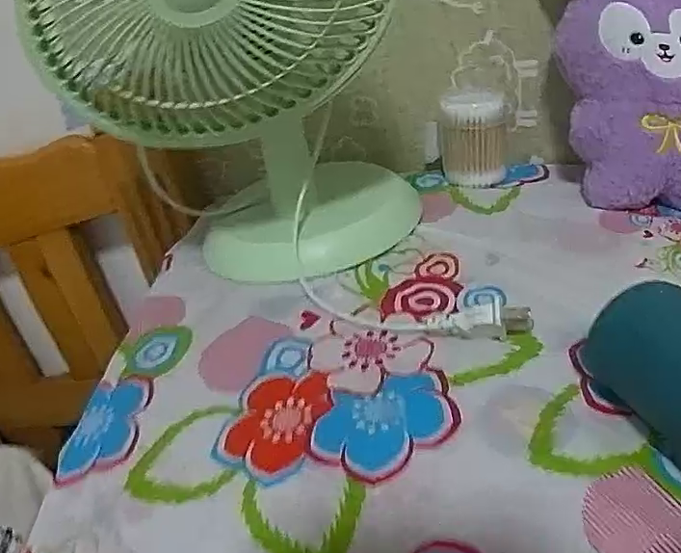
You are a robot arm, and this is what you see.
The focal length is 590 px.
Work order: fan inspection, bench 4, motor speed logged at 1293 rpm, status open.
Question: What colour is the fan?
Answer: The fan is light green.

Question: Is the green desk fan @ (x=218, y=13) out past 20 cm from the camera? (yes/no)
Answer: yes

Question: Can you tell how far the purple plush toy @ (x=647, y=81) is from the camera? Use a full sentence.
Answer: The estimated depth of the purple plush toy @ (x=647, y=81) from the camera is 38.1 cm.

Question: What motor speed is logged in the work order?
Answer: 1293 rpm

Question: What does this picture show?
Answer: A desk fan, a container of cotton swabs, a plush toy and a dark teal object sit on a table with a floral cloth, next to a wooden chair.

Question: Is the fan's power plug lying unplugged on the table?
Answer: Yes, the plug is lying loose on the tablecloth.

